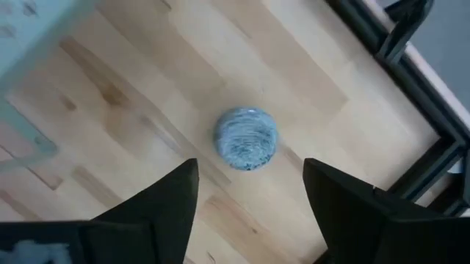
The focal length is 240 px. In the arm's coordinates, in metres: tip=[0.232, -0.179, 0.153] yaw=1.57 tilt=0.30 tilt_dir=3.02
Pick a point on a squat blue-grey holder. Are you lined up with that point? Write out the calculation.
Squat blue-grey holder: at (246, 138)
Spot straight below the gripper: (239, 141)
Offset right in the picture ≈ 0.007 m
Offset up in the picture ≈ 0.003 m
Picture right, in the arm's axes = (cos(yaw), sin(yaw)) = (cos(1.57), sin(1.57)) = (0.001, 1.000)
Picture up, in the arm's axes = (-sin(yaw), cos(yaw)) = (-1.000, 0.001)
Move = offset right * picture right + offset up * picture up = 0.007 * (0.001, 1.000) + 0.003 * (-1.000, 0.001) = (-0.003, 0.007) m
Target = tip + move = (0.232, -0.179) + (-0.003, 0.007) = (0.229, -0.172) m
Distance to move = sqrt((-0.003)^2 + 0.007^2) = 0.008 m
Lined up (within 0.02 m)? 0.008 < 0.02, so yes
